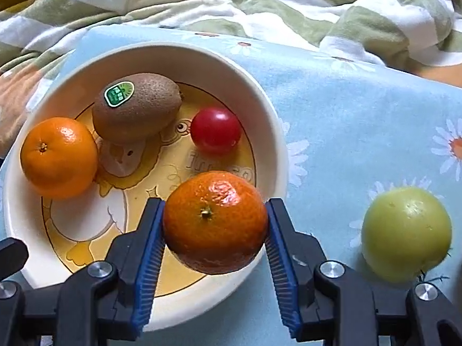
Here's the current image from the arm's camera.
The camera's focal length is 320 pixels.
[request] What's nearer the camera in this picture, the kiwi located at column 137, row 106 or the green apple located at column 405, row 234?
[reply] The green apple
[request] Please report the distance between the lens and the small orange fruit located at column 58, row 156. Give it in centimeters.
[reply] About 18.9cm
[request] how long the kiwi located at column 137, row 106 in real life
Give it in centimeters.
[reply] About 6.4cm
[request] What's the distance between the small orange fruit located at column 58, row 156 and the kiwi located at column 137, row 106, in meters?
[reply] About 0.061m
